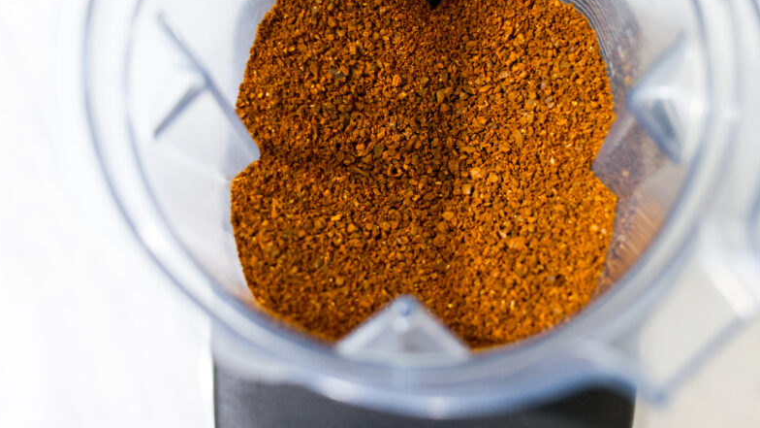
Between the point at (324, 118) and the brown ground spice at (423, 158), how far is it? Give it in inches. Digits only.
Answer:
1.2
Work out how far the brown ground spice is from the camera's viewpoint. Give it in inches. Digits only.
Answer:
13.2
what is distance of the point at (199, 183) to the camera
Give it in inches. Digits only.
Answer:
12.7
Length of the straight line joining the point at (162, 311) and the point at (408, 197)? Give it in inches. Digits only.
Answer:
3.9
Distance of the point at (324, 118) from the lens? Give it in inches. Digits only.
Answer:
13.2
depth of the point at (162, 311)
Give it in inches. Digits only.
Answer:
14.6
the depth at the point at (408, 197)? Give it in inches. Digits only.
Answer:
13.0
